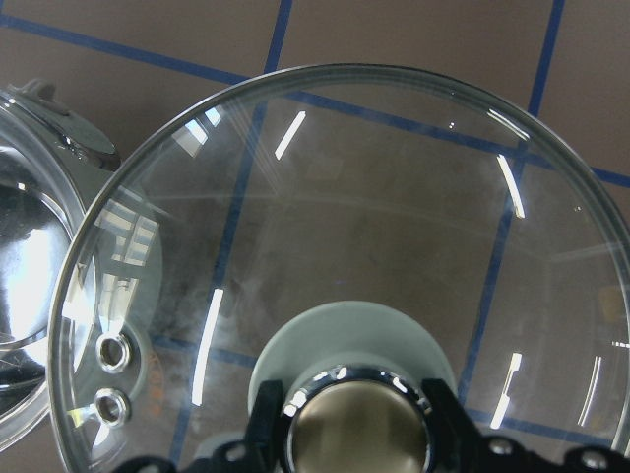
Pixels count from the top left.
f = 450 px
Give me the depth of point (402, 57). About 40.0 cm.
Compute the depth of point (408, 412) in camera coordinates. About 12.3 cm.
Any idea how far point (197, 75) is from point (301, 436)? About 34.7 cm.
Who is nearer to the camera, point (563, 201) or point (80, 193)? Point (563, 201).
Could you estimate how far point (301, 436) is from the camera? About 12.3 cm.
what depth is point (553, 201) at About 18.3 cm.
